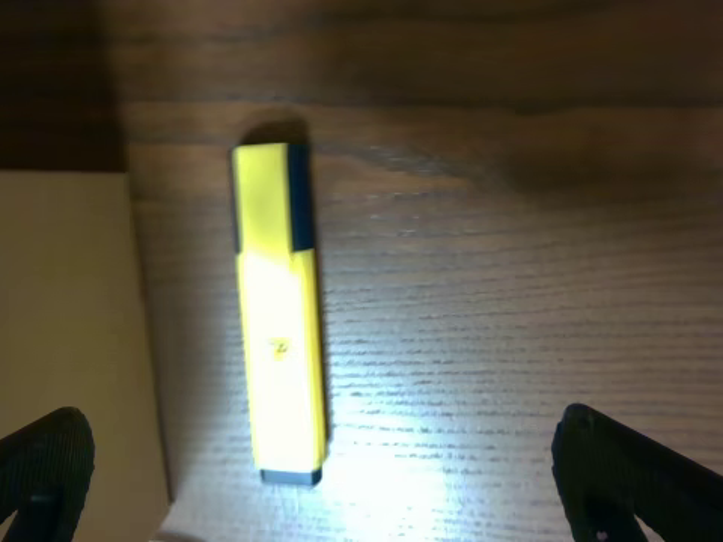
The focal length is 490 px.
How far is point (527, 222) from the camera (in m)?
0.15
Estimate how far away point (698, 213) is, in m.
0.14
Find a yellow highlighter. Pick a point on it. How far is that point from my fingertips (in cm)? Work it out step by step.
Where the fingertips would meet: pixel (316, 448), depth ≈ 9.5 cm
Yellow highlighter: pixel (270, 166), depth ≈ 14.6 cm
Ahead = object depth − fingertip depth = 14.6 − 9.5 = 5.1 cm
Right of the fingertips ≈ -1.4 cm
Down from the fingertips ≈ -6.5 cm
Straight-line distance = √(ahead² + right² + down²) = √(5.1² + (-1.4)² + (-6.5)²) = 8.4 cm
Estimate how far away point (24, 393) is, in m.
0.12
